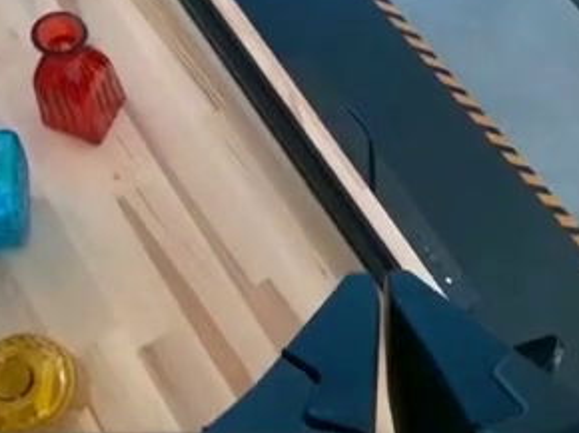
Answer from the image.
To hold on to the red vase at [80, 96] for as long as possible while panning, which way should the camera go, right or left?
left
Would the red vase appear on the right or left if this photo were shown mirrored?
right
